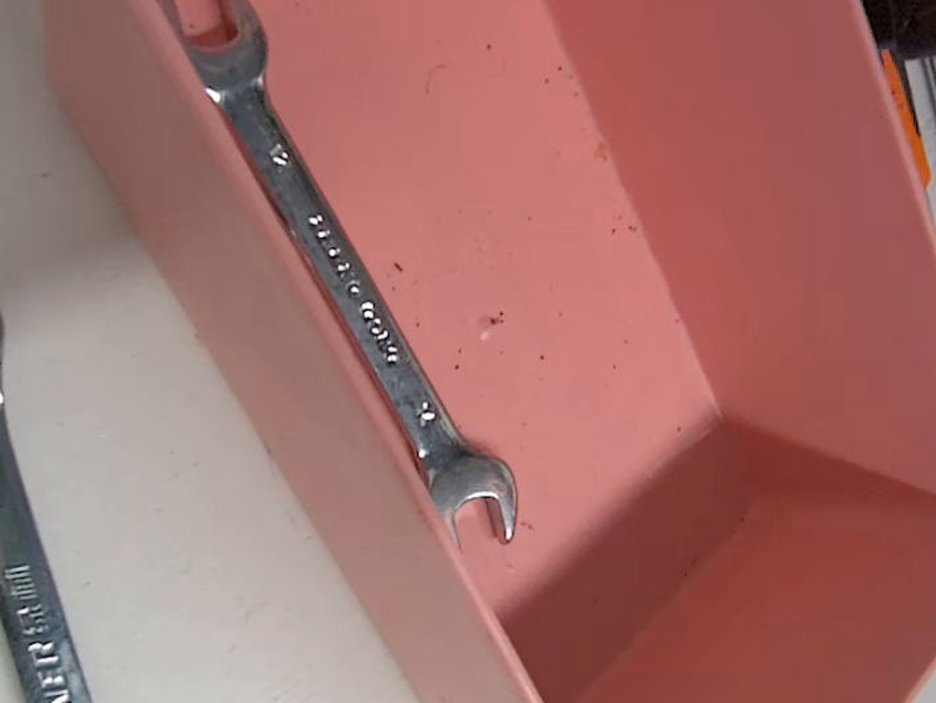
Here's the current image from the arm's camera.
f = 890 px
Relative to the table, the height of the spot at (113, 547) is 0.000 meters.
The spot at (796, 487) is 0.020 meters above the table.
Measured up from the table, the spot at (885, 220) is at 0.073 meters.
